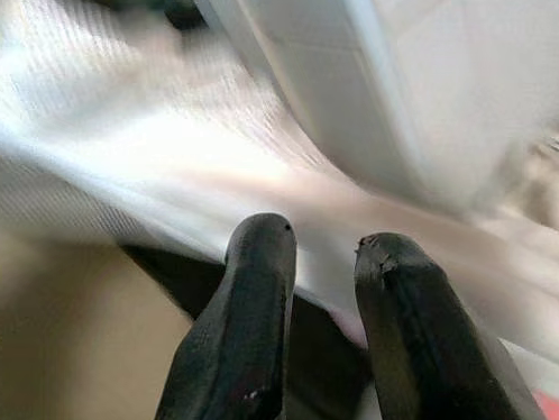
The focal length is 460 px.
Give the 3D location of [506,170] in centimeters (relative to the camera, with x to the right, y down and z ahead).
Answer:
(15.8, -2.8, 30.8)

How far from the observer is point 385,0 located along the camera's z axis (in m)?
0.221

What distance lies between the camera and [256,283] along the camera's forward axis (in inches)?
2.80

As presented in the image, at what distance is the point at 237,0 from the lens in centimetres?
30.6

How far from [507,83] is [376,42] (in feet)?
0.339

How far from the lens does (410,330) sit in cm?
6.5

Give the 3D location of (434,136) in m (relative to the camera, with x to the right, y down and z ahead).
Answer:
(0.095, -0.045, 0.273)

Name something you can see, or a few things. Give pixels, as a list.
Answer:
- white cloth (156, 153)

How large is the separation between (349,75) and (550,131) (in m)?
0.159

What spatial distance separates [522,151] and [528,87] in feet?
0.148

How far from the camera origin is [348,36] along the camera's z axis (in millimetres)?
233

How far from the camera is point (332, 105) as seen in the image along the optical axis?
0.980ft

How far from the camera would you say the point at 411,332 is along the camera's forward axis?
0.213ft

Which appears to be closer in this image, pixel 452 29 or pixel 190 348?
pixel 190 348

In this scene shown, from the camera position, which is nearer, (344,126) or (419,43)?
(419,43)

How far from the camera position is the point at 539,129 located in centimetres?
30.4

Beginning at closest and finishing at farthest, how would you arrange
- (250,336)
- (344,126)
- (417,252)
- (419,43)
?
(250,336) → (417,252) → (419,43) → (344,126)
